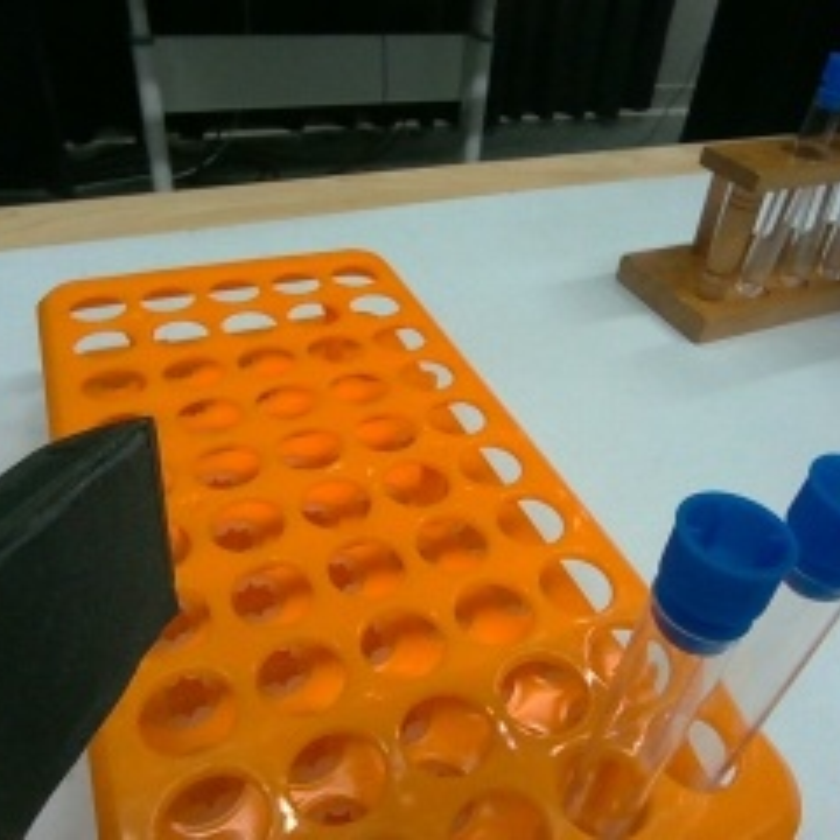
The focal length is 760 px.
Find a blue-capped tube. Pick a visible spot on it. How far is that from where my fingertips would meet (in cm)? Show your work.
Where the fingertips would meet: at (530, 471), depth ≈ 11.4 cm
Blue-capped tube: at (729, 544), depth ≈ 10.6 cm
Ahead = object depth - fingertip depth = 10.6 - 11.4 = -0.8 cm
Right of the fingertips ≈ 2.7 cm
Down from the fingertips ≈ 1.0 cm
Total distance = sqrt(ahead^2 + right^2 + down^2) = sqrt((-0.8)^2 + 2.7^2 + 1.0^2) = 3.0 cm
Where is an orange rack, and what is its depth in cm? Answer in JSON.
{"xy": [365, 691], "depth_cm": 15.4}
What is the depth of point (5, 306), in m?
0.331
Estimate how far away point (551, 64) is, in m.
2.447
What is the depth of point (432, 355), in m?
0.252
